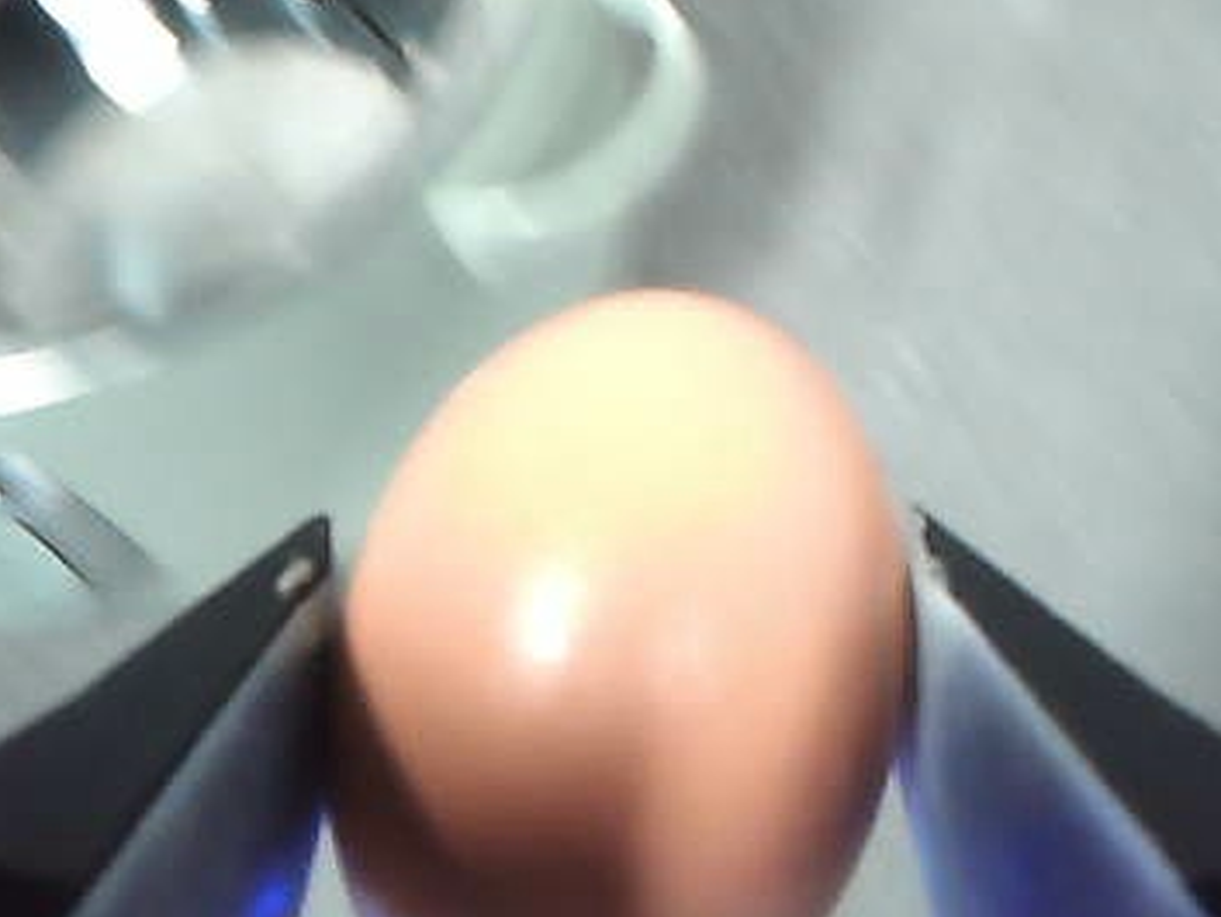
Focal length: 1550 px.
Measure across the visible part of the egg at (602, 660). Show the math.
Actual span ≈ 4.1 cm
Edge pixels: (340, 660), (907, 660)
Span in the image = 907 − 340 = 567 px
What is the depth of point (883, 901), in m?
0.350
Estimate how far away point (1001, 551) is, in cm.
38.7
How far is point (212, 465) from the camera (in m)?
0.323
